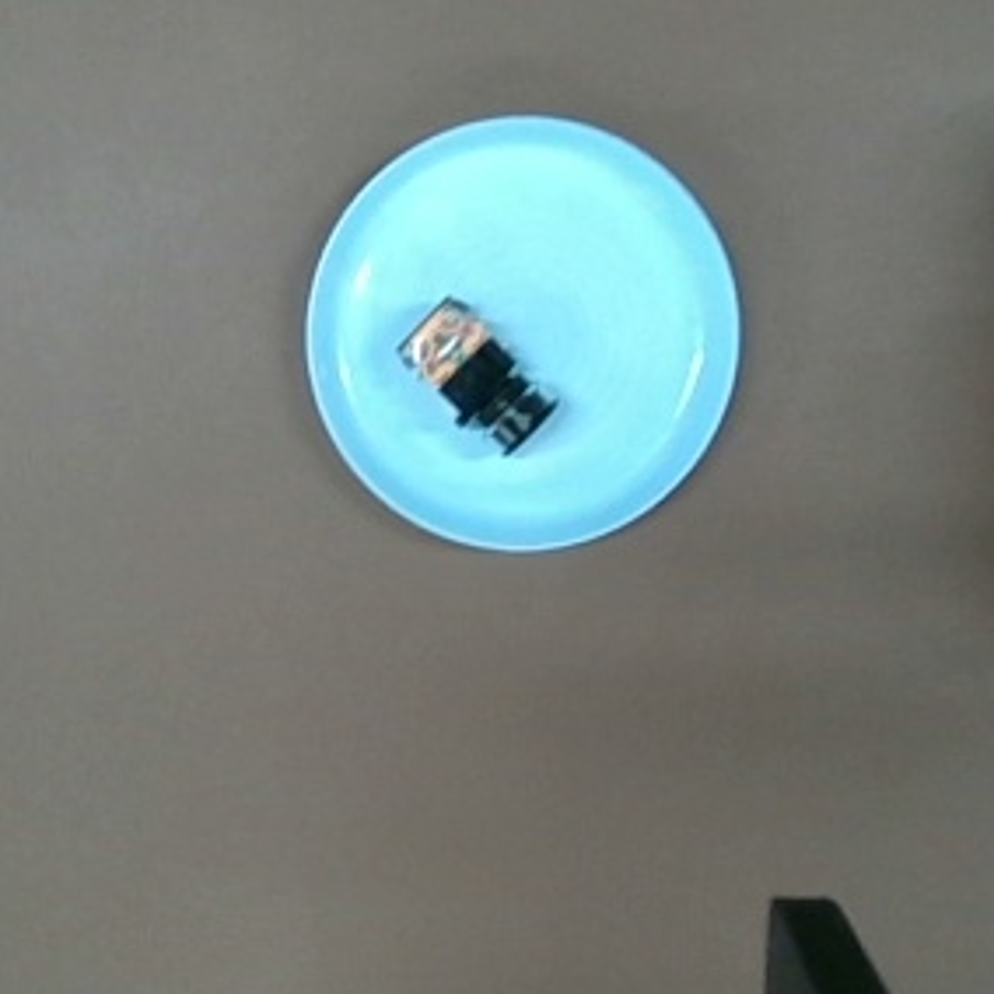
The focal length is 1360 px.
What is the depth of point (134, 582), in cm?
61.2
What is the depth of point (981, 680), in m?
0.62
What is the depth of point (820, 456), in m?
0.61
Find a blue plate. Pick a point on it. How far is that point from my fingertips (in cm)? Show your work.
Where the fingertips would meet: at (367, 972), depth ≈ 16.4 cm
Blue plate: at (554, 225), depth ≈ 59.5 cm
Ahead = object depth - fingertip depth = 59.5 - 16.4 = 43.1 cm
Right of the fingertips ≈ 5.5 cm
Down from the fingertips ≈ -16.5 cm
Distance = √(ahead² + right² + down²) = √(43.1² + 5.5² + (-16.5)²) = 46.5 cm
